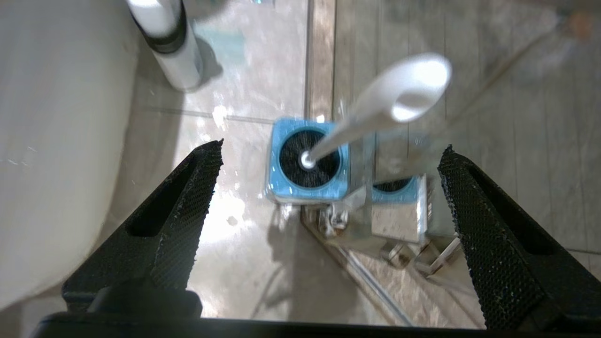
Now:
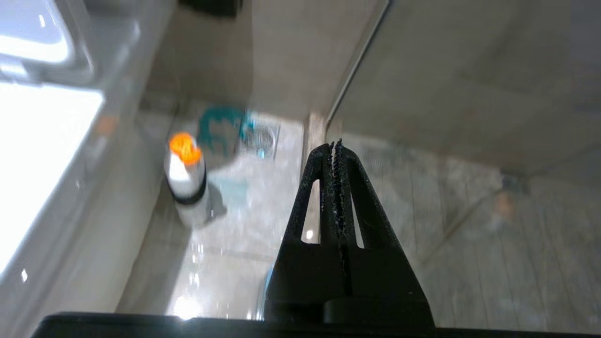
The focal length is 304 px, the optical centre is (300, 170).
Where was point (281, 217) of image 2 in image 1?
[288, 75]
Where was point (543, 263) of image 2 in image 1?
[589, 119]
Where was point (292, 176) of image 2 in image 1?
[297, 24]
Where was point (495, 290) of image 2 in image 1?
[530, 149]
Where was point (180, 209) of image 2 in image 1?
[159, 58]
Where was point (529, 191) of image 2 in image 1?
[589, 35]
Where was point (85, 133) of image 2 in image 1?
out of view
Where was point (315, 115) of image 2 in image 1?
out of view
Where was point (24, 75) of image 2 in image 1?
out of view
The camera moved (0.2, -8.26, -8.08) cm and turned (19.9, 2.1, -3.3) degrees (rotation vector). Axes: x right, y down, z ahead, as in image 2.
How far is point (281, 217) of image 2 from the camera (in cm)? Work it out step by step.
Same point in image 1: (288, 75)
Lens distortion: small
Corrected for the turn = (288, 75) rotated by (-19.9, -2.1, 3.3) degrees = (280, 183)
Shift in y = 183 - 217 = -34 px
Pixels from centre = 183 - 170 = 13 px
Depth = (focal length × move down - pixels from centre × move ahead) / shift = (304 × (-8.26) - 13 × (-8.08)) / (-34) = (-2511.04 - (-105.04)) / (-34) = -2406 / (-34) = 70.8 cm
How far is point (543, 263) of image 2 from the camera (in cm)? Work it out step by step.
Same point in image 1: (589, 119)
Lens distortion: too large to triangulate
Depth ≈ 78.6 cm
